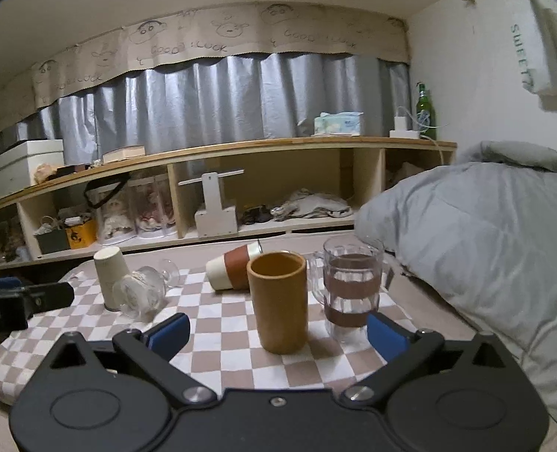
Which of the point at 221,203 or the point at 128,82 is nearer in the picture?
the point at 221,203

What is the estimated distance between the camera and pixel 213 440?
0.126ft

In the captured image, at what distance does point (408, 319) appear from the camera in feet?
1.16

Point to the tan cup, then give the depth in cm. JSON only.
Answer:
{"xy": [277, 300], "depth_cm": 29.2}

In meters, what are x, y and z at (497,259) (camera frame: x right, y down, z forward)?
(0.371, 0.049, 0.357)

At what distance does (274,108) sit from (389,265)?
76.0 cm

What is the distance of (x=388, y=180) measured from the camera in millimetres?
1034

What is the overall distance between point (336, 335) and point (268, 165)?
2.700 ft

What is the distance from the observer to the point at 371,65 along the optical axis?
1017 mm

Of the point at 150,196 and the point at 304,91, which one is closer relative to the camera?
the point at 150,196

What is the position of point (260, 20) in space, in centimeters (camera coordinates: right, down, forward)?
(-7.5, -85.2, 90.3)

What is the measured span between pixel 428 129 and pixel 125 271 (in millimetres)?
1138

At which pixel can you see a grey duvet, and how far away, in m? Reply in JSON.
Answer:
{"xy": [478, 248], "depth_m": 0.401}

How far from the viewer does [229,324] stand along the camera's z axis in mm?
382

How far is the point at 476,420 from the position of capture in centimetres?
3.5

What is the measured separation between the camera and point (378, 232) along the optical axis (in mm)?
721

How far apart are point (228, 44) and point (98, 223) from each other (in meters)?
0.85

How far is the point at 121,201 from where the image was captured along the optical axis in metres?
0.87

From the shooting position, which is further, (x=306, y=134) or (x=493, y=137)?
(x=306, y=134)
